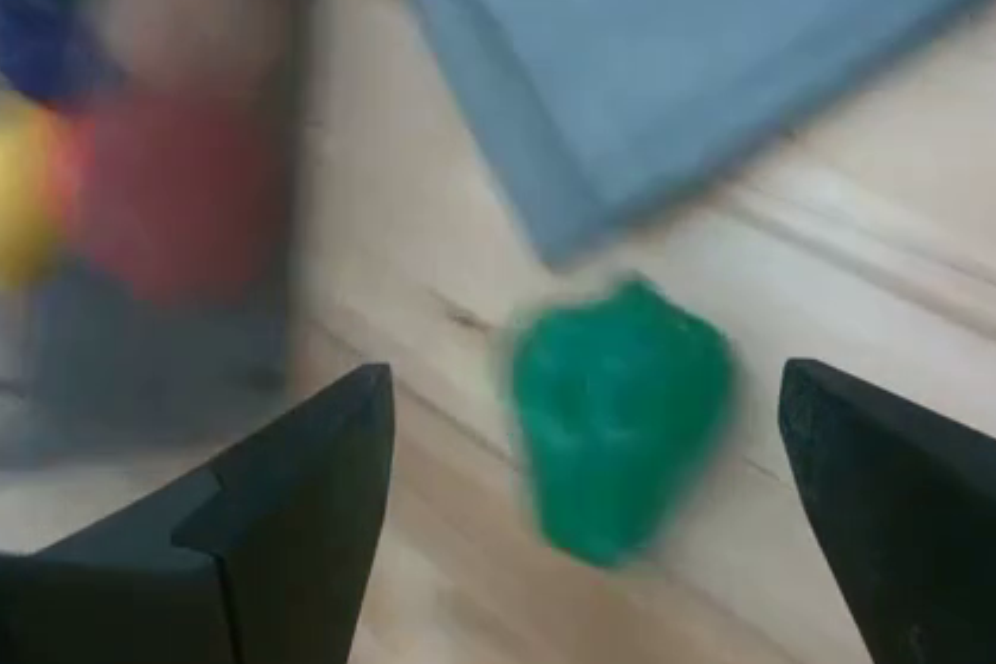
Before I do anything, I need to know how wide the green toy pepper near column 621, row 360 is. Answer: Approx. 4.2 centimeters.
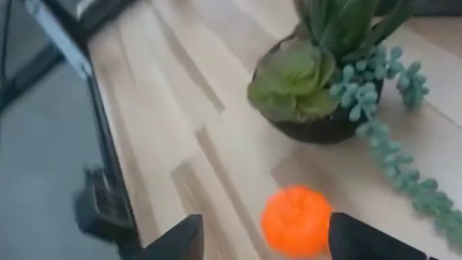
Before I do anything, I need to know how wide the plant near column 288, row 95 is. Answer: Approx. 5.4 centimeters.
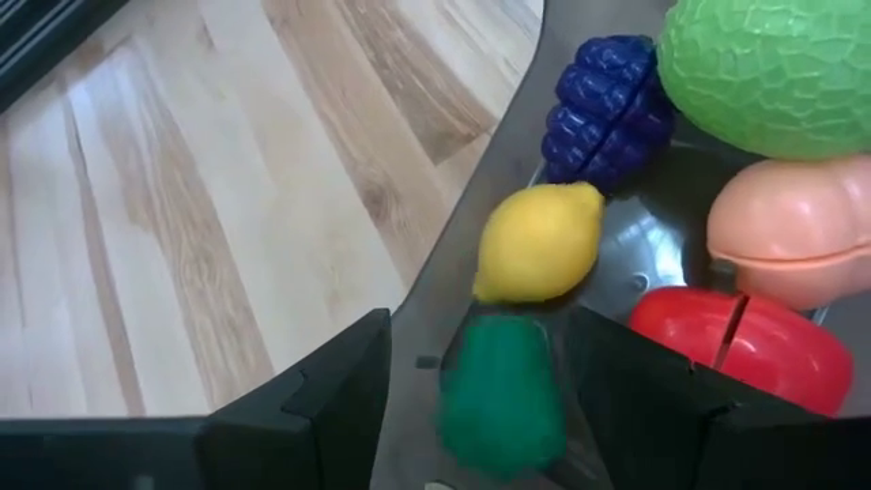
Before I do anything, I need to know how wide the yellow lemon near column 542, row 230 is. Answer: Approx. 4.4 centimeters.
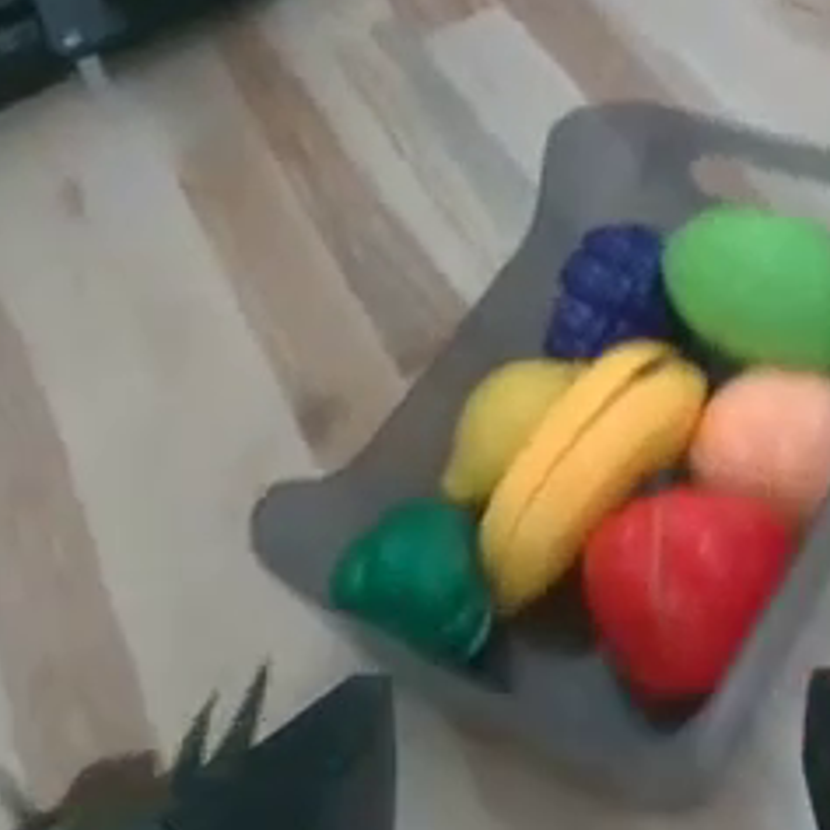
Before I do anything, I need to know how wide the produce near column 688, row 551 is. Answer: Approx. 5.0 centimeters.
